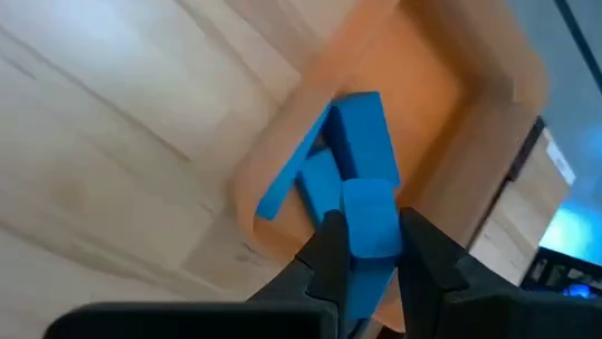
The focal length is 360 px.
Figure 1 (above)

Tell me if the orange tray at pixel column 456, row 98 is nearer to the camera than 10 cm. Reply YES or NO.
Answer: NO
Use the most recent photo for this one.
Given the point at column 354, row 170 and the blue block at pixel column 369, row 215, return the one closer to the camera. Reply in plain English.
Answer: That's the blue block at pixel column 369, row 215.
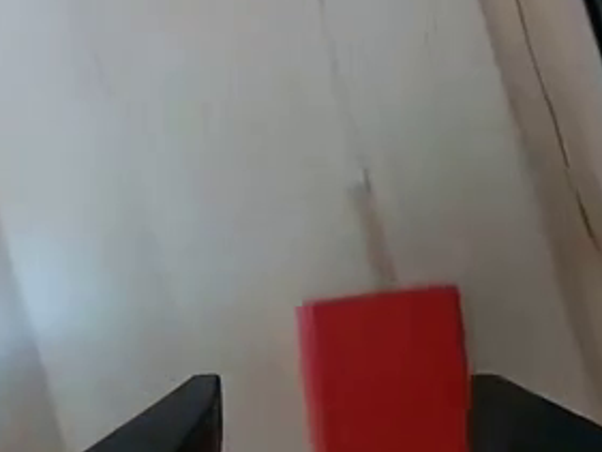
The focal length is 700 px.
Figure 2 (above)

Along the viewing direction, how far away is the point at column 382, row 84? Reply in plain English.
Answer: Roughly 14.2 cm.
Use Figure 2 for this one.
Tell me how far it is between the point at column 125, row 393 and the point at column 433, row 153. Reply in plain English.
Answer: Just about 7.7 cm.
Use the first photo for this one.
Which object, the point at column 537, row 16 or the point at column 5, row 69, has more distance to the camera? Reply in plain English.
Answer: The more distant is the point at column 537, row 16.
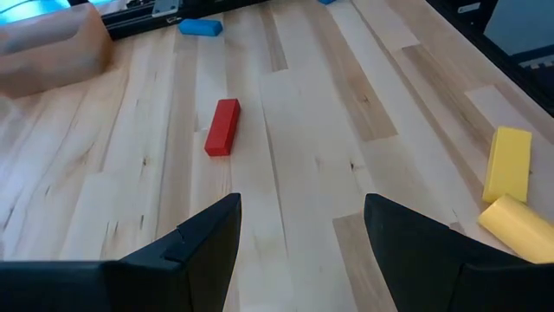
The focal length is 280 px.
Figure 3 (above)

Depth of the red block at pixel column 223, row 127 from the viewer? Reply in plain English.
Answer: 31.1 cm.
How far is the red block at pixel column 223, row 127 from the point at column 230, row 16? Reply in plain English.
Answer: Around 28.4 cm.
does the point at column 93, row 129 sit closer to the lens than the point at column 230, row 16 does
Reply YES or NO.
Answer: YES
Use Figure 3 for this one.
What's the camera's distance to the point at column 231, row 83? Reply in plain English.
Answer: Maybe 38.1 cm.
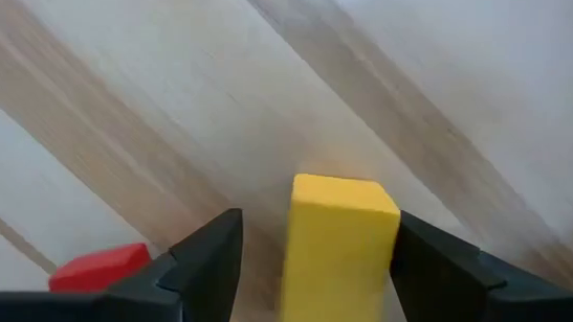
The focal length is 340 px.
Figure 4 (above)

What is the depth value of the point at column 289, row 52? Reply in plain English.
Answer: Somewhere near 10.7 cm.
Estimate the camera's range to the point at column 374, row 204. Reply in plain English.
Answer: I'd estimate 9.3 cm.
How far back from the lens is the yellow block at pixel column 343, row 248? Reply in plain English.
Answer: That's 9.1 cm.
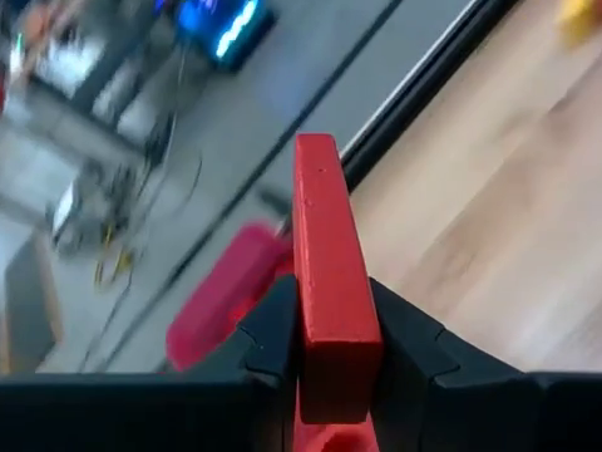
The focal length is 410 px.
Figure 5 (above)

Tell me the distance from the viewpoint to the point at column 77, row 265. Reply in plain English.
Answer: Its depth is about 264.6 cm.
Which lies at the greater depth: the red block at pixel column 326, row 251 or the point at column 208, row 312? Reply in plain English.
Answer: The point at column 208, row 312 sits farther back.
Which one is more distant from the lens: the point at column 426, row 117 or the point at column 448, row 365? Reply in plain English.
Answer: The point at column 426, row 117 is deeper.
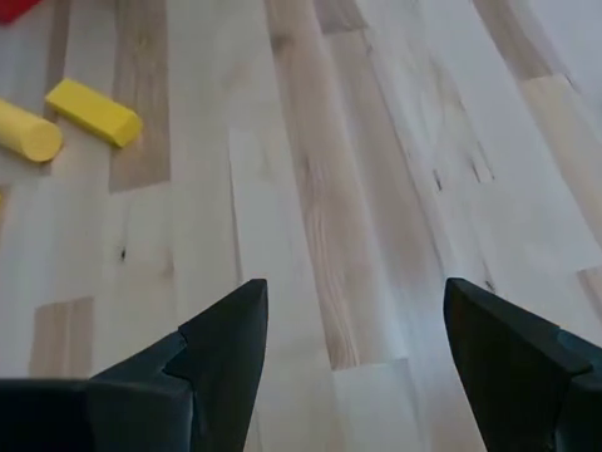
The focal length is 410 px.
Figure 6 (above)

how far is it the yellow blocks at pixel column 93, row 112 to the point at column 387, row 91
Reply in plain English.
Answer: Just about 22.1 cm.
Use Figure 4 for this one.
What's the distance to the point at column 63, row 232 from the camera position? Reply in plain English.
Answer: Depth: 12.9 cm.
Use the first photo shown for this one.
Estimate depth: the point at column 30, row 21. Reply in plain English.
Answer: I'd estimate 16.2 cm.
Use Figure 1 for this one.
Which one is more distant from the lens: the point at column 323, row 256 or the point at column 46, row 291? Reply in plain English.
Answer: My answer is the point at column 46, row 291.
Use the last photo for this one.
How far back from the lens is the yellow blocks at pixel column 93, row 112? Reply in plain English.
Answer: Approximately 30.7 cm.
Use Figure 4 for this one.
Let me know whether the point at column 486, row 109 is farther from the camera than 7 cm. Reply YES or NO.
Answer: YES
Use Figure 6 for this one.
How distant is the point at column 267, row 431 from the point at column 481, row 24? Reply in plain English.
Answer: Roughly 34.0 cm in a straight line.
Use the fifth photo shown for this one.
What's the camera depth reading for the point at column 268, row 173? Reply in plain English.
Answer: That's 193.9 cm.
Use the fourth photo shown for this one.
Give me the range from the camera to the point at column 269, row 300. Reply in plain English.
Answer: Maybe 12.9 cm.
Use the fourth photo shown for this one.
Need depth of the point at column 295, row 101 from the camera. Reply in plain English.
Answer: 11.1 cm, roughly.
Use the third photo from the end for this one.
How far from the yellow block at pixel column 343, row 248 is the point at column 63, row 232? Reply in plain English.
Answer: I'd say 10.9 cm.
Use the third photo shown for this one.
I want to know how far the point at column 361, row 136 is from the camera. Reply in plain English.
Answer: It's roughly 29.2 cm from the lens.
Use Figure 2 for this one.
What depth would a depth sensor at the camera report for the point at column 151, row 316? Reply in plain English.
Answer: About 13.1 cm.
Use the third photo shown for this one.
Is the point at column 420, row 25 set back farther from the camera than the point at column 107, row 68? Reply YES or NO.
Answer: NO
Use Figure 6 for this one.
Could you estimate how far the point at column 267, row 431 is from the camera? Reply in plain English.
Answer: Maybe 21.6 cm.
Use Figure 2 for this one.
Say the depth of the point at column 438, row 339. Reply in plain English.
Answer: It's about 12.4 cm away.
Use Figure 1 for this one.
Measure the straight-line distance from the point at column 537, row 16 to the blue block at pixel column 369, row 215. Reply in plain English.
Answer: Around 187.4 cm, point to point.
